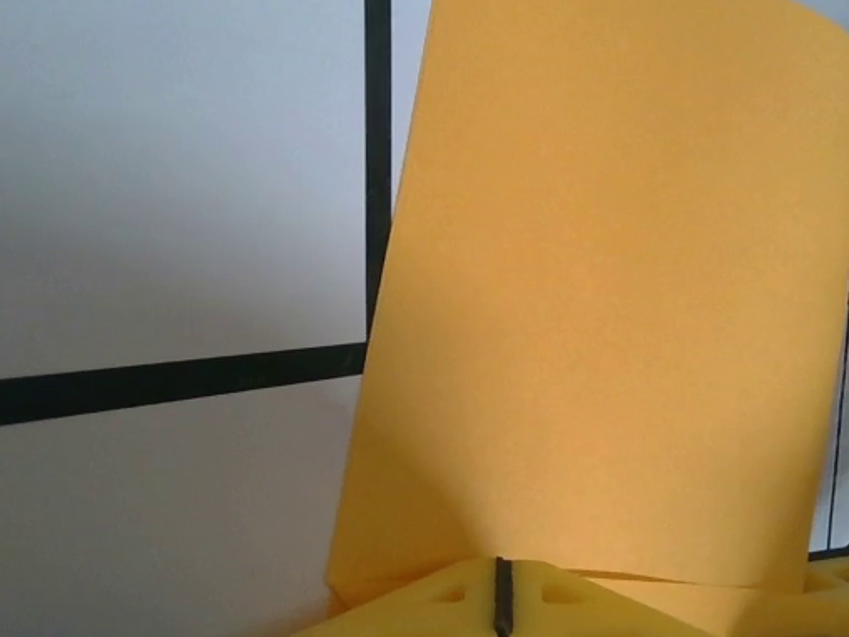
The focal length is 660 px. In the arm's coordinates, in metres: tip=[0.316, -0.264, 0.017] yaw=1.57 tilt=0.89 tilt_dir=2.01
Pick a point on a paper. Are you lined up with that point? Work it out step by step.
Paper: pixel (604, 355)
Going straight down, the gripper lands at: (463, 574)
Error right in the picture ≈ 0.027 m
Error up in the picture ≈ 0.032 m
Picture right, in the arm's axes = (cos(yaw), sin(yaw)) = (cos(1.57), sin(1.57)) = (0.001, 1.000)
Picture up, in the arm's axes = (-sin(yaw), cos(yaw)) = (-1.000, 0.001)
Move = error right × picture right + error up × picture up = 0.027 × (0.001, 1.000) + 0.032 × (-1.000, 0.001) = (-0.032, 0.027) m
New position = tip + move = (0.316, -0.264) + (-0.032, 0.027) = (0.284, -0.237) m
Distance to move = √((-0.032)² + 0.027²) = 0.042 m
Lined up (within 0.02 m)? 0.042 ≥ 0.02, so no
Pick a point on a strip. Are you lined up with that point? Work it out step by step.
Strip: pixel (27, 398)
Going straight down, the gripper lands at: (463, 574)
Error right in the picture ≈ -0.052 m
Error up in the picture ≈ 0.035 m
Picture right, in the arm's axes = (cos(yaw), sin(yaw)) = (cos(1.57), sin(1.57)) = (0.001, 1.000)
Picture up, in the arm's axes = (-sin(yaw), cos(yaw)) = (-1.000, 0.001)
Move = error right × picture right + error up × picture up = -0.052 × (0.001, 1.000) + 0.035 × (-1.000, 0.001) = (-0.035, -0.052) m
New position = tip + move = (0.316, -0.264) + (-0.035, -0.052) = (0.281, -0.316) m
Distance to move = √((-0.035)² + (-0.052)²) = 0.063 m
Lined up (within 0.02 m)? 0.063 ≥ 0.02, so no
